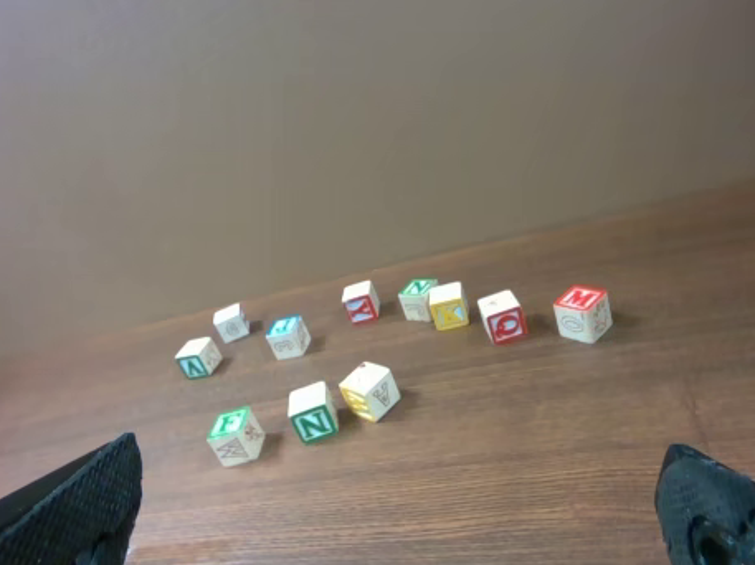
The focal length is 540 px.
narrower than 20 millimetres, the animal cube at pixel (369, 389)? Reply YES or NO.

NO

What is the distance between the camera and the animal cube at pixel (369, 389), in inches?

That's 15.7 inches.

